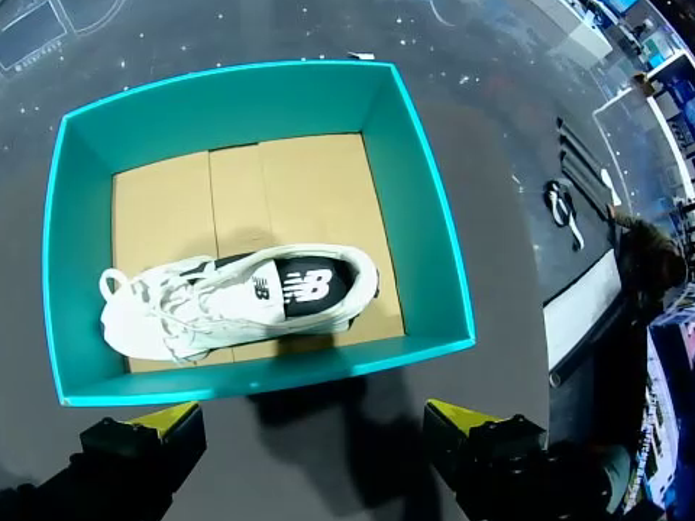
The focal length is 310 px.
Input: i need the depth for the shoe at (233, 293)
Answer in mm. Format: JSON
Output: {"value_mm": 262}
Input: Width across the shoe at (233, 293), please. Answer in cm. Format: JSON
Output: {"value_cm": 7.6}
